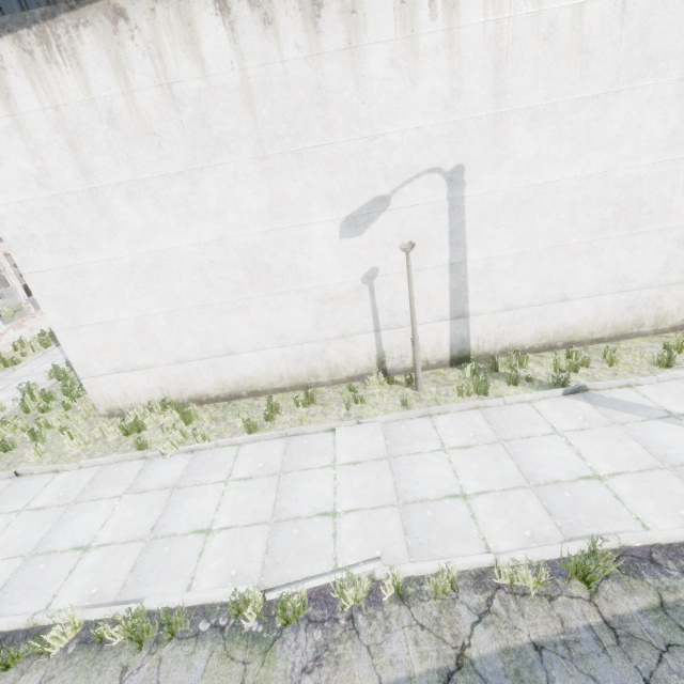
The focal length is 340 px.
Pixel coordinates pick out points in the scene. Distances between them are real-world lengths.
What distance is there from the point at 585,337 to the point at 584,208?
3.07 m

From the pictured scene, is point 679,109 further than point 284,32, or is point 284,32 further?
point 679,109

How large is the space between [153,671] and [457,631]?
340cm

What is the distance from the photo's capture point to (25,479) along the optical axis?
7.32m

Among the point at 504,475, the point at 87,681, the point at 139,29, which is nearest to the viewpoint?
the point at 87,681

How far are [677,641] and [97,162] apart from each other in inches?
423

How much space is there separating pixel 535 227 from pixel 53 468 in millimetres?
11547

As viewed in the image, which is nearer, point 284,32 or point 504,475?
point 504,475

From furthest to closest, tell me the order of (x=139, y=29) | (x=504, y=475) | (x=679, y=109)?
1. (x=679, y=109)
2. (x=139, y=29)
3. (x=504, y=475)

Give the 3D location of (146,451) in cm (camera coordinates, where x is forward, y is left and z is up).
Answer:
(727, 415, -233)

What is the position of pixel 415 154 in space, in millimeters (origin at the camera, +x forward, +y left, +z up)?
(6691, -1432, 3670)

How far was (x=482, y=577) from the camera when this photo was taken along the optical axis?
163 inches

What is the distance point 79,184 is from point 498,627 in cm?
974

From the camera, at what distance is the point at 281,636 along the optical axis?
154 inches

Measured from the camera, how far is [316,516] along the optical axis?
529 centimetres

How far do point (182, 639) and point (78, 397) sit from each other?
28.7 ft

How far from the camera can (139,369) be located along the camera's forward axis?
845cm

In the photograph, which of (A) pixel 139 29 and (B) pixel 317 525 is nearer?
(B) pixel 317 525

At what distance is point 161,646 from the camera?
13.2 feet

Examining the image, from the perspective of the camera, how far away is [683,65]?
245 inches

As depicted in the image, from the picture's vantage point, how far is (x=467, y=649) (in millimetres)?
3547

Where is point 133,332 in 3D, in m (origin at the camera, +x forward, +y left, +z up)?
(8.05, 4.92, 0.21)

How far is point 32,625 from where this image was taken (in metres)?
4.46
